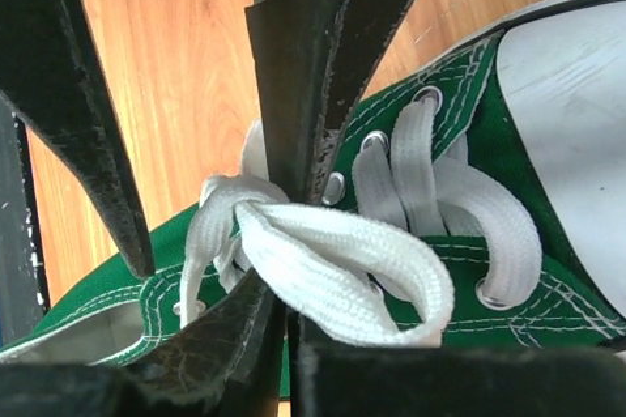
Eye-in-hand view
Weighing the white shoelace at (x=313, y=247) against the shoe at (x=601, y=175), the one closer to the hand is the white shoelace.
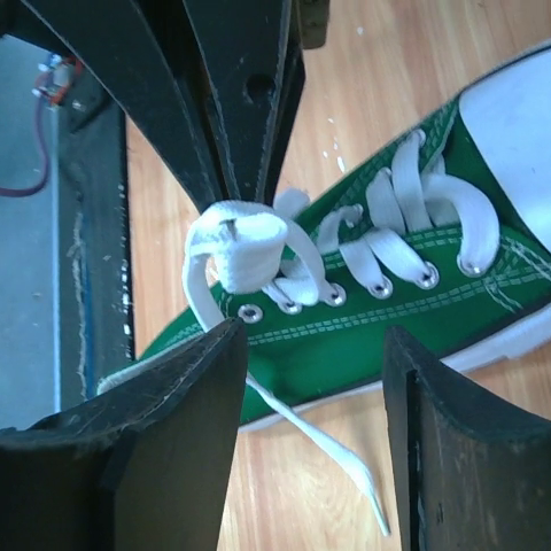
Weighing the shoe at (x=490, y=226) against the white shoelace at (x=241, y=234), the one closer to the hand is the white shoelace.
